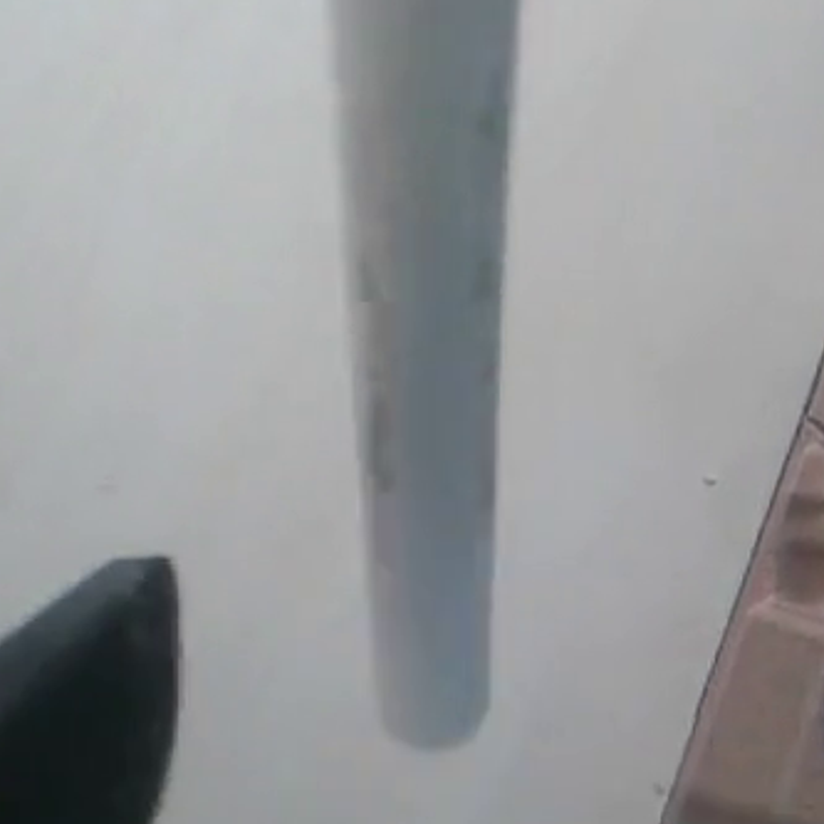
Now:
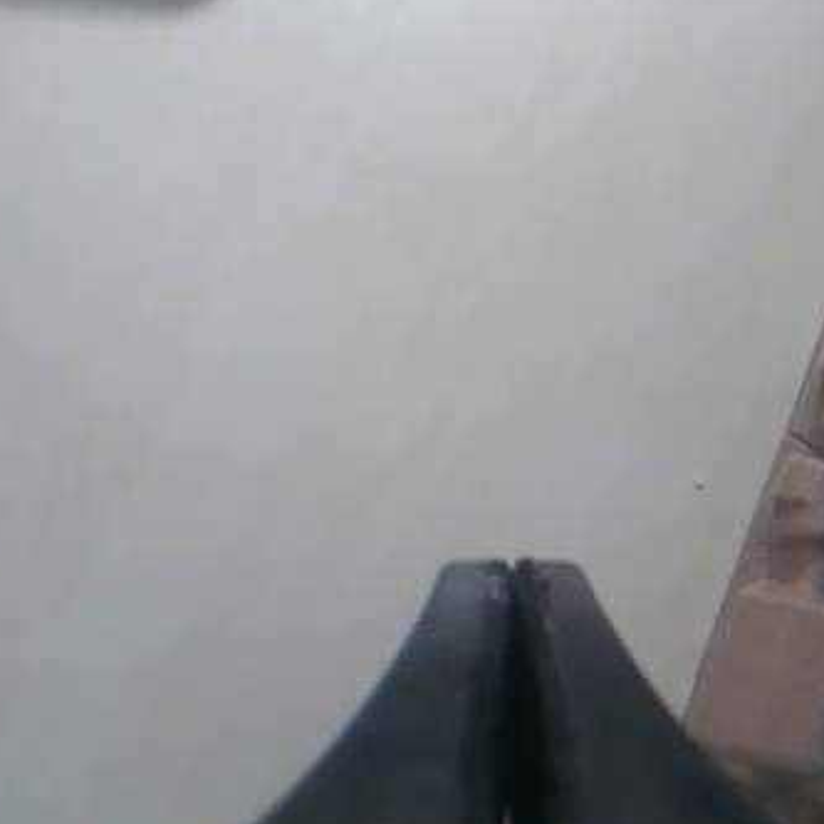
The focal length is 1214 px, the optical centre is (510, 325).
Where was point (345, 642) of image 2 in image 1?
[296, 699]
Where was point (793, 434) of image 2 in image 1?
[811, 419]
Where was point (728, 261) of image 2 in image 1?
[754, 203]
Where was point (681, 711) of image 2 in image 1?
[679, 759]
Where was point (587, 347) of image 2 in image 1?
[598, 306]
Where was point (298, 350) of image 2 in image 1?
[246, 297]
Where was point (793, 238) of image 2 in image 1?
[820, 180]
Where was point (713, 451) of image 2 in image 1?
[727, 438]
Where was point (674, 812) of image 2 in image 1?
on the gripper
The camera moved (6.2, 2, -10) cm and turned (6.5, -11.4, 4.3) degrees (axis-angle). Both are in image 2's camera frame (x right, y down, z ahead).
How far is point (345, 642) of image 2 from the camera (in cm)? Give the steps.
Same point in image 1: (296, 699)
Lens distortion: small
With the camera's turn undone = (296, 699) rotated by (-6.5, 11.4, -4.3) degrees = (571, 857)
Parallax in x = 571 - 345 = 226 px
Pixels from centre = 571 - 510 = 61 px
Depth = (focal length * move right - pixels from centre * move ahead) / parallax = (1214 * 6.2 - 61 * (-10)) / 226 = (7526.8 - (-610)) / 226 = 8136.8 / 226 = 36.0 cm
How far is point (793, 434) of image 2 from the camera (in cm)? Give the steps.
Same point in image 1: (811, 419)
Lens distortion: small
With the camera's turn undone = (811, 419) rotated by (-6.5, 11.4, -4.3) degrees = (1104, 537)
Parallax in x = 1104 - 793 = 311 px
Pixels from centre = 1104 - 510 = 594 px
Depth = (focal length * move right - pixels from centre * move ahead) / parallax = (1214 * 6.2 - 594 * (-10)) / 311 = (7526.8 - (-5940)) / 311 = 13466.8 / 311 = 43.3 cm
